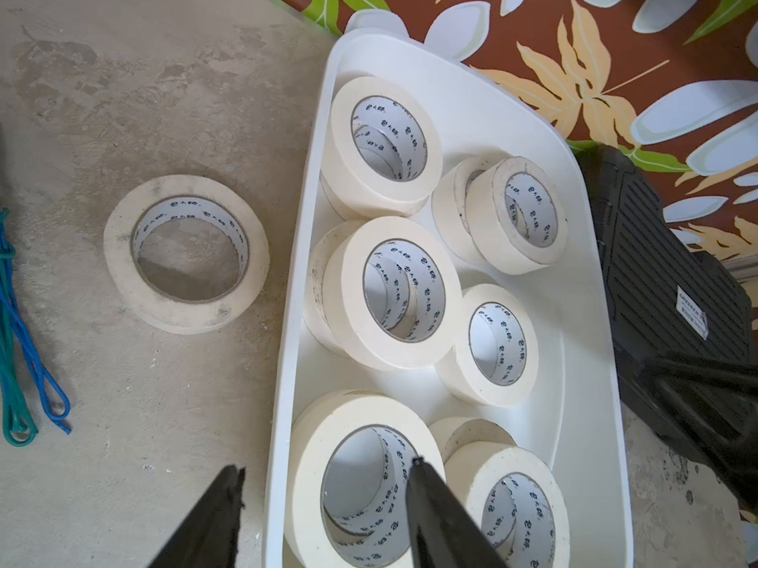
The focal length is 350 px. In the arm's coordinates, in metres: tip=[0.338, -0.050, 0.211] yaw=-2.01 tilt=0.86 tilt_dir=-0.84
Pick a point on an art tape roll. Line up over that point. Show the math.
Art tape roll: pixel (168, 198)
Spot straight below the gripper: (225, 434)
Error right in the picture ~ -0.060 m
Error up in the picture ~ 0.158 m
Picture right, in the arm's axes = (cos(yaw), sin(yaw)) = (cos(-2.01), sin(-2.01)) = (-0.425, -0.905)
Picture up, in the arm's axes = (-sin(yaw), cos(yaw)) = (0.905, -0.425)
Move = error right * picture right + error up * picture up = -0.060 * (-0.425, -0.905) + 0.158 * (0.905, -0.425) = (0.168, -0.013) m
Target = tip + move = (0.338, -0.050) + (0.168, -0.013) = (0.506, -0.063) m
Length of the move = sqrt(0.168**2 + (-0.013)**2) = 0.169 m
Lined up before the move (within 0.02 m)? 0.169 >= 0.02, so no
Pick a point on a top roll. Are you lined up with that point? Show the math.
Top roll: pixel (512, 239)
Spot straight below the gripper: (225, 434)
Error right in the picture ~ 0.251 m
Error up in the picture ~ 0.166 m
Picture right, in the arm's axes = (cos(yaw), sin(yaw)) = (cos(-2.01), sin(-2.01)) = (-0.425, -0.905)
Picture up, in the arm's axes = (-sin(yaw), cos(yaw)) = (0.905, -0.425)
Move = error right * picture right + error up * picture up = 0.251 * (-0.425, -0.905) + 0.166 * (0.905, -0.425) = (0.044, -0.298) m
Target = tip + move = (0.338, -0.050) + (0.044, -0.298) = (0.382, -0.348) m
Length of the move = sqrt(0.044**2 + (-0.298)**2) = 0.301 m
Lined up (within 0.02 m)? 0.301 >= 0.02, so no
